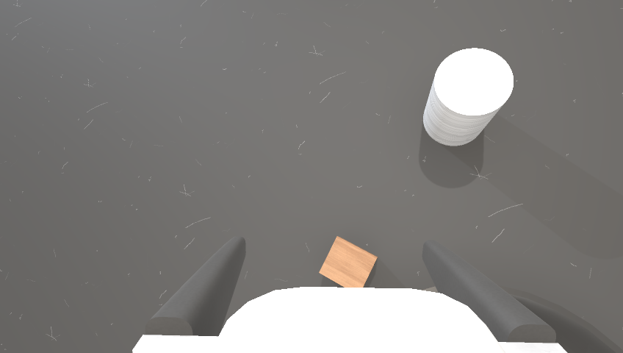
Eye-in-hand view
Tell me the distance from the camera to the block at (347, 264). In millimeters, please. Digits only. 207
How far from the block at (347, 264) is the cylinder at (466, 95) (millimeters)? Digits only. 121
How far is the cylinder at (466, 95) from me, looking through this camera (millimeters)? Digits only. 180
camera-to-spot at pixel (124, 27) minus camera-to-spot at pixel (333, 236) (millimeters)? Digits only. 84
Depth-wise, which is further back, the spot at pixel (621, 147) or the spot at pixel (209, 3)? spot at pixel (209, 3)
